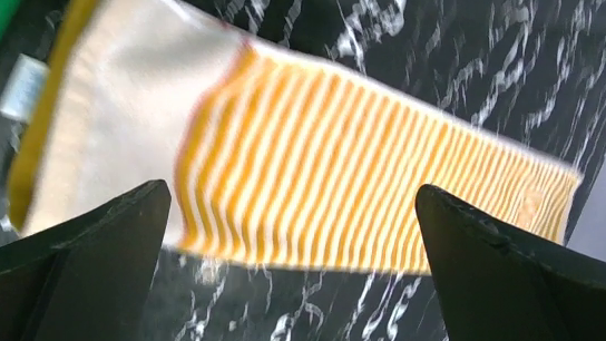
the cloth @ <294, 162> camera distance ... 359 millimeters
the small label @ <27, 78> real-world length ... 36 millimeters
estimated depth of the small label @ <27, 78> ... 242 millimeters
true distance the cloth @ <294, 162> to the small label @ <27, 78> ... 197 millimeters
